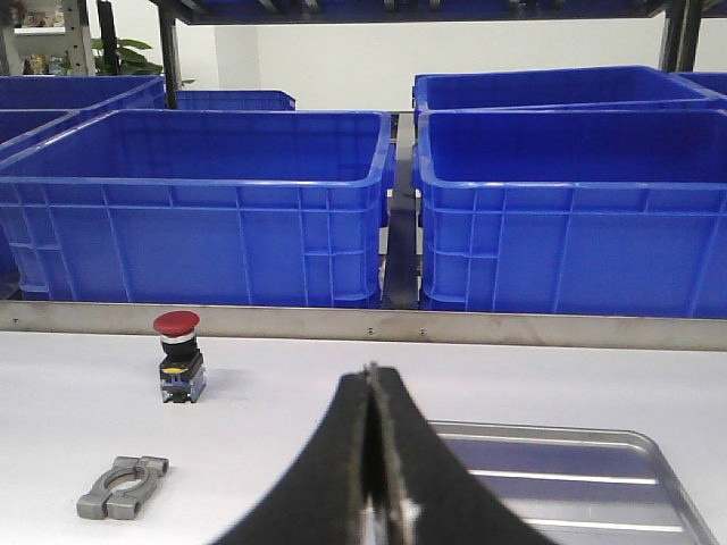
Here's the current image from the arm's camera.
Query: Where is the tray at [592, 481] left-right relative to the gripper fingers, and how far (meters)? Number only. Positive means right.
Result: 0.159
Query: Would the jaws have to travel up or down in the wrist-cam image to be aimed directly at the tray at [592, 481]?
Result: down
Query: How far in front of the tool tip does the tray at [592, 481] sit along the gripper's axis, ignoring sideways offset (meters)? Number only.
Result: 0.222
